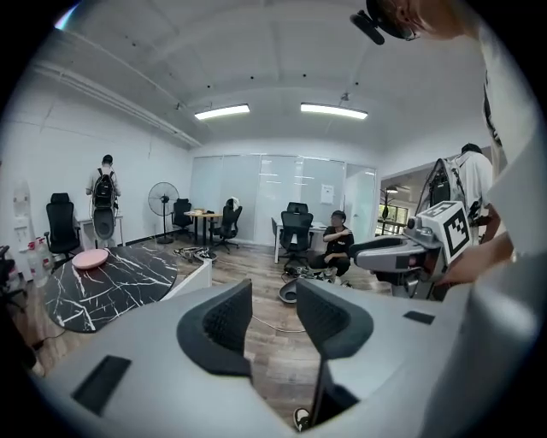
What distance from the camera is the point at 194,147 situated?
10.662 feet

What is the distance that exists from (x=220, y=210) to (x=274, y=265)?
2.114 metres

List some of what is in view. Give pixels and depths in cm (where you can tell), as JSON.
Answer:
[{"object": "fan", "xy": [161, 205], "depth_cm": 240.6}, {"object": "table", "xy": [102, 282]}]

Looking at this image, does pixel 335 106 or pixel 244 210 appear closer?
pixel 335 106

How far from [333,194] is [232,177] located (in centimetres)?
261.6

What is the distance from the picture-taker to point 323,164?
2.943 metres

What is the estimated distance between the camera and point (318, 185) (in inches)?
117.98

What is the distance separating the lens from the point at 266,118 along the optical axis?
9.643 ft

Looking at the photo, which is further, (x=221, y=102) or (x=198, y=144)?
(x=198, y=144)

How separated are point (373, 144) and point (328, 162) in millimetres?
1492

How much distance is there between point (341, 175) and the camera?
2916 millimetres

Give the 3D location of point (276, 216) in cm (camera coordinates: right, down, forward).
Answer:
(5.2, -1.9, 315.5)

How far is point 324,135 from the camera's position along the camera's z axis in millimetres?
2858

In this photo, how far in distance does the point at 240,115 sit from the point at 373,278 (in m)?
4.802

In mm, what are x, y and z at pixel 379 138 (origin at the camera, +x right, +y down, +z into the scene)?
(2935, -2216, 2647)

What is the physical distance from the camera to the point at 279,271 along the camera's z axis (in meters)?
2.006

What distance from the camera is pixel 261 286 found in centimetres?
159.0

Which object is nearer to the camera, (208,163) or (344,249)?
(344,249)
